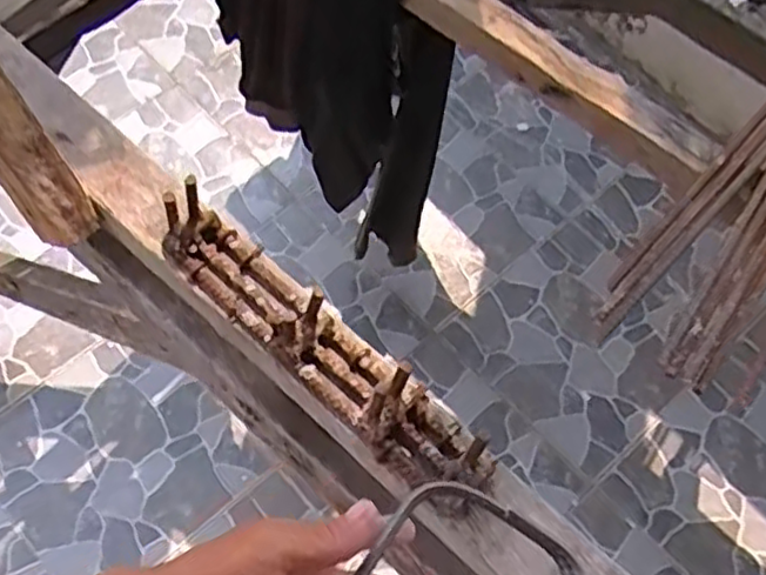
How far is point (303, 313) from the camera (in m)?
0.617
